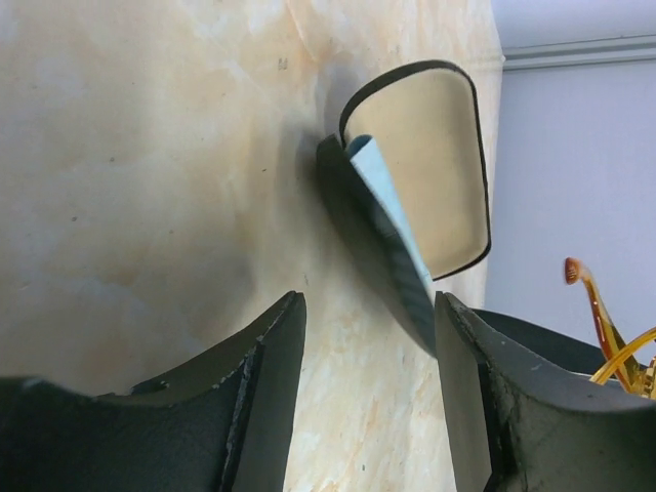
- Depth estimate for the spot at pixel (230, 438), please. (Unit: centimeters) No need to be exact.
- Roughly 7 cm
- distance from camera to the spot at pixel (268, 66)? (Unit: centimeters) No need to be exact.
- Roughly 16 cm
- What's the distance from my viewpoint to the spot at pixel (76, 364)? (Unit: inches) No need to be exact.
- Roughly 4 in
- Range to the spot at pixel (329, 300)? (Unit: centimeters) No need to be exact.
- Roughly 21 cm
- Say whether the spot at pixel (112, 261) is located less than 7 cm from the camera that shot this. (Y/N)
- N
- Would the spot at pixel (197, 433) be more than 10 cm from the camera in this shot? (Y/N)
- N
